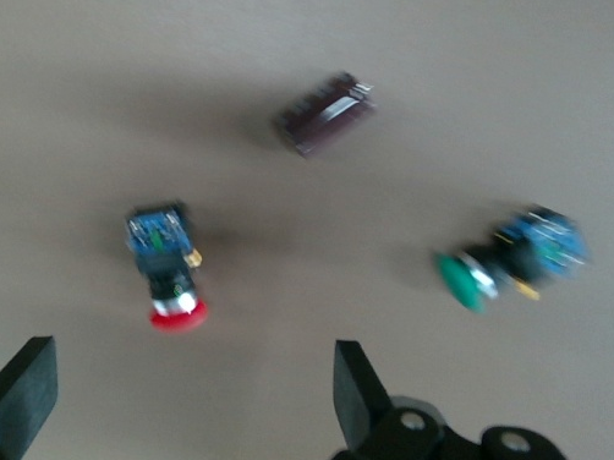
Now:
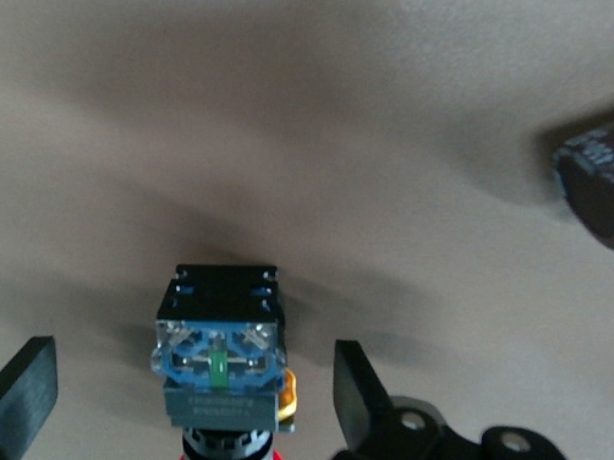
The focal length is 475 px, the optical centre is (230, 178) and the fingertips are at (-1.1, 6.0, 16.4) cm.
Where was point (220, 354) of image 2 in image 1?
[158, 236]
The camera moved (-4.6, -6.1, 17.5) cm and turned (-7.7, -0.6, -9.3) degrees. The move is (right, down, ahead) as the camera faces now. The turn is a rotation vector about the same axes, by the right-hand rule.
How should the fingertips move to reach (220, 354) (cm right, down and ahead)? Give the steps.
Match in image 1: (158, 236)
Lens distortion: small
Without the rotation = (158, 236) rotated by (7.7, 0.6, 9.3) degrees = (160, 160)
Disparity in y = 160 − 354 = -194 px
Pixels from centre = 160 − 178 = -18 px
Depth = (focal length × move down − pixels from centre × move ahead) ÷ disparity = (475 × (-6.1) − (-18) × 17.5) ÷ (-194) = (-2897.5 − (-315)) ÷ (-194) = -2582.5 ÷ (-194) = 13.3 cm
Right of the camera = (x − centre x) × depth ÷ focal length = (220 − 230) × 13.3 ÷ 475 = -0.3 cm
Down from the camera = (y − centre y) × depth ÷ focal length = (354 − 178) × 13.3 ÷ 475 = 4.9 cm
Offset = (right, down, depth) − fingertips = (-0.3, 4.9, 13.3) − (-1.1, 6.0, 16.4) = (0.8, -1.1, -3.1) cm
Between the fingers? maybe
